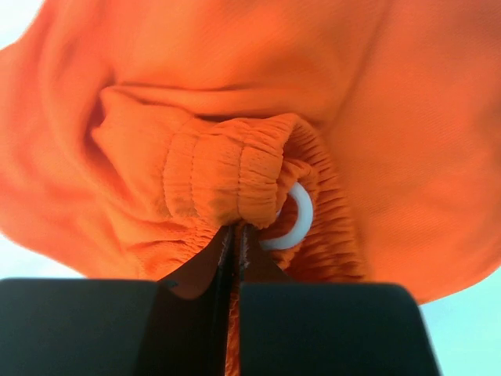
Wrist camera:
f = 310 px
Q: Q: how far are the fingertips from the fabric at pixel 162,121?
A: 5.9 cm
